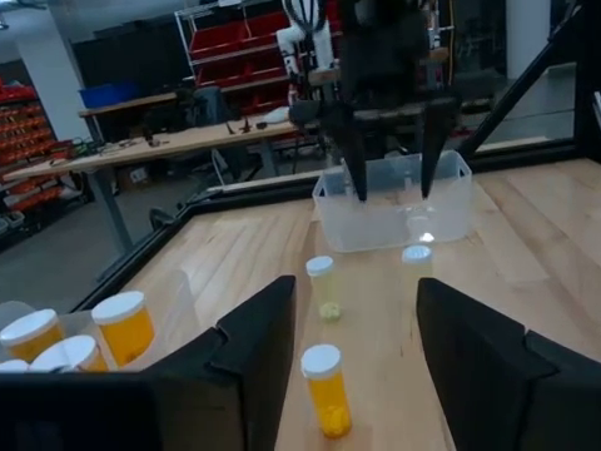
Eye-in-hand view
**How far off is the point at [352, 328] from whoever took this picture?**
38.3 centimeters.

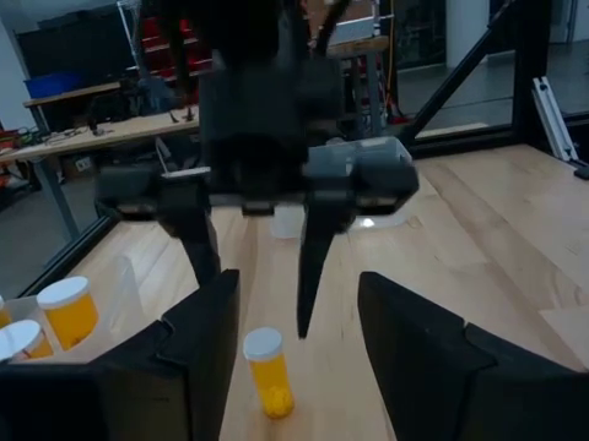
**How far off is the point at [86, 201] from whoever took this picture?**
342.5 centimeters.

